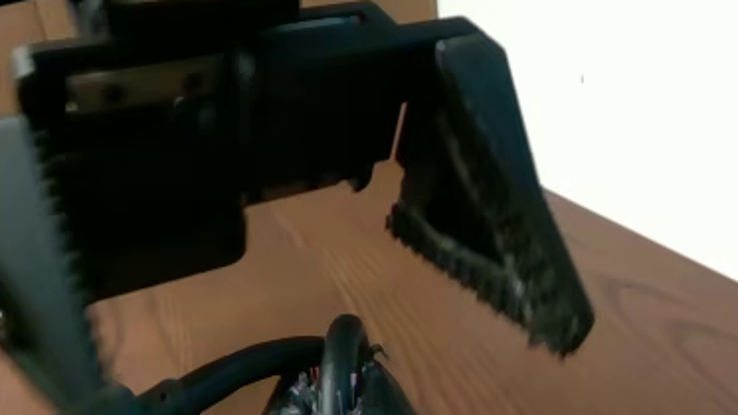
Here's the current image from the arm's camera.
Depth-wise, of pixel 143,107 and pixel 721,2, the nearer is pixel 143,107.
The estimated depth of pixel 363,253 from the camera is 790 mm.
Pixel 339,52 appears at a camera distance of 158 mm.
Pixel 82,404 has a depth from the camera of 102 mm.
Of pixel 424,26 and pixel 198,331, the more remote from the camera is pixel 198,331.
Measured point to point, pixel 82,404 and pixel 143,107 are 77 mm apart.
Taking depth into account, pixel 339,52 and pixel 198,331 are 563 mm apart.
